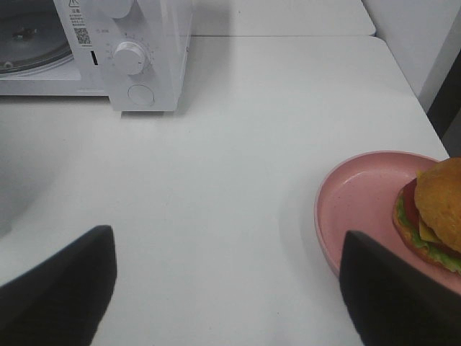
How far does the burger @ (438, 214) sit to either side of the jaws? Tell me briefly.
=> 190 millimetres right to line up with the burger @ (438, 214).
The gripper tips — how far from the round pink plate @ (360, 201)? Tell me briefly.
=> Looks like 325 millimetres.
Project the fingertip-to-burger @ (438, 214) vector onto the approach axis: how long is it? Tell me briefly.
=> About 182 millimetres.
